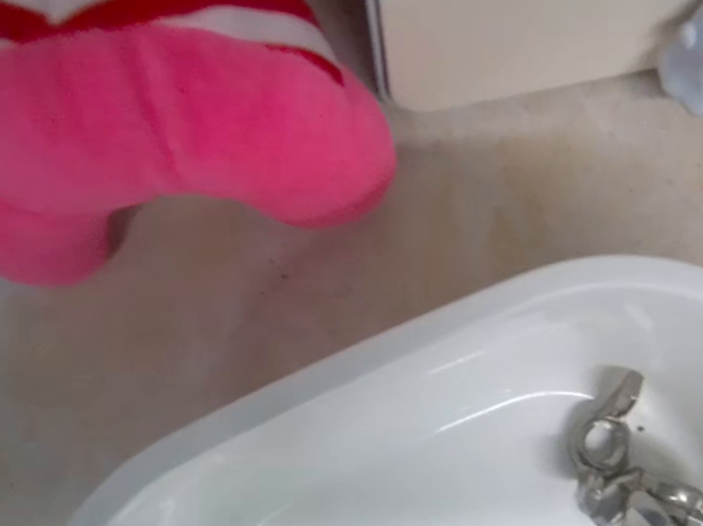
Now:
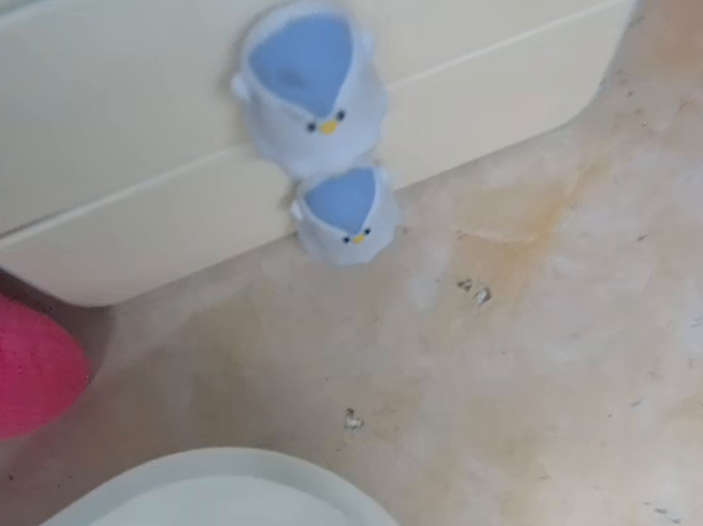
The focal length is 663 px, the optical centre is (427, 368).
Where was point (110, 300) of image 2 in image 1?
[421, 106]
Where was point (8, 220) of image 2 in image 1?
out of view
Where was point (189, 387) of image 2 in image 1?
[489, 220]
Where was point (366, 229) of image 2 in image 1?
out of view
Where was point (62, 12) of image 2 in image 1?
out of view
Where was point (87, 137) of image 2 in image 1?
out of view
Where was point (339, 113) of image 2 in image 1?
out of view
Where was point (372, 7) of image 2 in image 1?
out of view
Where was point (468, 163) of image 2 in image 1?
out of view
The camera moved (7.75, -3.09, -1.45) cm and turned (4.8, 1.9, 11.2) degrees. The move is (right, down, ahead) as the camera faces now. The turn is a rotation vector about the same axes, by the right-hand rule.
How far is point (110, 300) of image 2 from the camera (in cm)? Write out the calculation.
Match in image 1: (421, 106)
Lens distortion: small, but non-square pixels can throw off triangulation
Depth: about 19.9 cm
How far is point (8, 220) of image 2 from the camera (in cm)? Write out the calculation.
Match in image 1: out of view, so can't triangulate
Depth: about 14.7 cm
